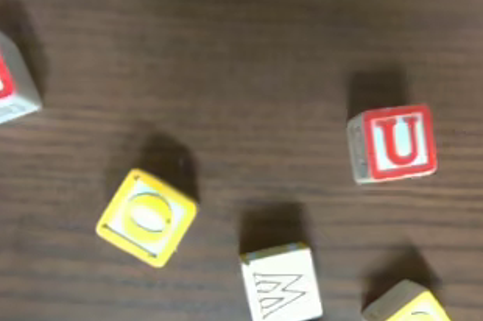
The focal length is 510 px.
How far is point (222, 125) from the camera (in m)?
0.234
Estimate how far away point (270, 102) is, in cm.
23.7
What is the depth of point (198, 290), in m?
0.237
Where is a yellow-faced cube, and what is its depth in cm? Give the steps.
Pixel: (150, 212)
Endpoints: (113, 198), (181, 238)
Size in pixels = √((181 − 113)² + (238 − 198)²) = 79 px
Physical size ≈ 3.1 cm
Distance from the camera = focal length × physical size / size in pixels = 510 × 3.1 / 79 = 20.0 cm
